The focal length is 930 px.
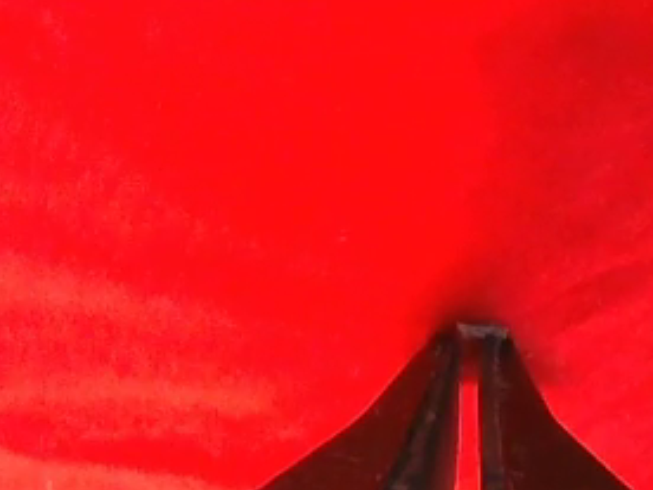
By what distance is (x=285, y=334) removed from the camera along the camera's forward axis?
14.3 cm

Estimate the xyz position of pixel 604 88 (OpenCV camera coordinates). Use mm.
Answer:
(33, -19, 106)

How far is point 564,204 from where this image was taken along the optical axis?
0.121 meters

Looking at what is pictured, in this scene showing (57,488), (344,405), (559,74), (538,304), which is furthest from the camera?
(57,488)

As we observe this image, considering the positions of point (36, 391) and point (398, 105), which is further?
point (36, 391)

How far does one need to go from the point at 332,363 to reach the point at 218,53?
6.0 cm

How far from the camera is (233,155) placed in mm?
117

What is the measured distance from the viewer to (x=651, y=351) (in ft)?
0.477

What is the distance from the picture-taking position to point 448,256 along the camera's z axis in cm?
13.0

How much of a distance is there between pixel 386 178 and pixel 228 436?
0.066 meters

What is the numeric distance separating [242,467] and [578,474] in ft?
0.314

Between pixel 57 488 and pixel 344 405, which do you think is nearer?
pixel 344 405

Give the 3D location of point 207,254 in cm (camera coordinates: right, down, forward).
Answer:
(-1.6, 0.1, 13.1)

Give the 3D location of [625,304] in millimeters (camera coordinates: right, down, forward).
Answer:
(45, 9, 137)

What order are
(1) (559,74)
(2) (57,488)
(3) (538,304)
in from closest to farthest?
(1) (559,74), (3) (538,304), (2) (57,488)

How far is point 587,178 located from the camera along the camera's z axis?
0.118 meters

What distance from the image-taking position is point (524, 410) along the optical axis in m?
0.106

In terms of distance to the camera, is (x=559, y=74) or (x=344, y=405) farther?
(x=344, y=405)

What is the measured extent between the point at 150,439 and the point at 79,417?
1.2 centimetres

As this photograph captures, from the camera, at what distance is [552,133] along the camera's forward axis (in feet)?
0.368

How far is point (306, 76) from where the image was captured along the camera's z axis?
0.352 ft

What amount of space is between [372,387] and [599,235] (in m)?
0.048
